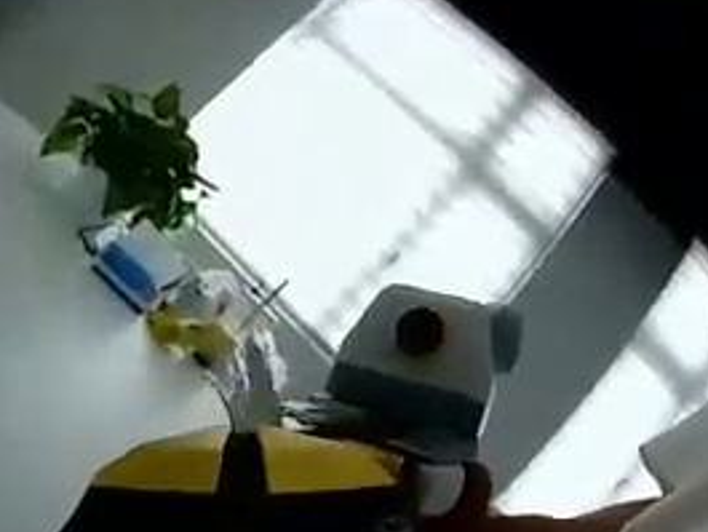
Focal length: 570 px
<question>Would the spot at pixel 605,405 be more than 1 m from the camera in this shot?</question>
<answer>Yes</answer>
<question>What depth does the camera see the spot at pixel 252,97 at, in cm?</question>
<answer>272.8 cm</answer>
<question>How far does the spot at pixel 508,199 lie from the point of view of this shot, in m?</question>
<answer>2.774 m</answer>
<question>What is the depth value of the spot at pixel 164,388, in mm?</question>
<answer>791 mm</answer>
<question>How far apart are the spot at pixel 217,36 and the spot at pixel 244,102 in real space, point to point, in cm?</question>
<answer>39.2 cm</answer>
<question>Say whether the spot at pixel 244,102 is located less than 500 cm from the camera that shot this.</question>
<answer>Yes</answer>
